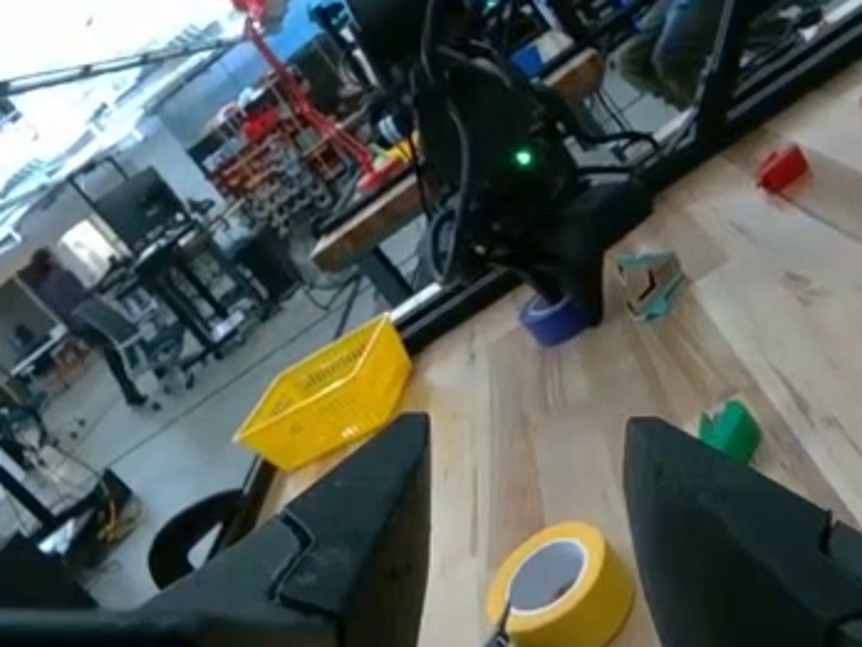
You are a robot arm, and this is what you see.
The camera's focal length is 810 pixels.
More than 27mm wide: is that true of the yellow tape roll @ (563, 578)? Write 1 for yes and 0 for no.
1
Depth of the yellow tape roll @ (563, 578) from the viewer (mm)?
Depth: 350mm.
